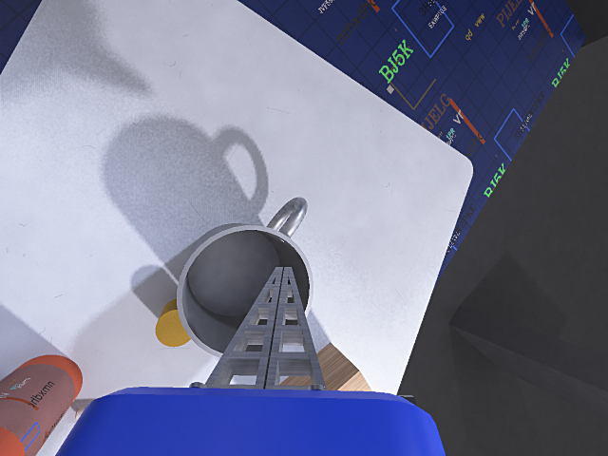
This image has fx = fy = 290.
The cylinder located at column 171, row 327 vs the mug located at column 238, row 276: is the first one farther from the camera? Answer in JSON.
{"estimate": false}
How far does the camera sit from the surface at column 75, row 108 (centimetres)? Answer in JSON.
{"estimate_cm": 22.0}
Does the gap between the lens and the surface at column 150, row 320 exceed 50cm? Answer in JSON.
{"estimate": false}
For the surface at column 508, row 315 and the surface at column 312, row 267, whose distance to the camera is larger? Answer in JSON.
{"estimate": "surface at column 508, row 315"}
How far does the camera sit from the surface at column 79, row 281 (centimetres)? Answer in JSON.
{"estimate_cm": 22.5}
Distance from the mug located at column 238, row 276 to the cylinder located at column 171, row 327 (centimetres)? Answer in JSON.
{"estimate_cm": 6.8}
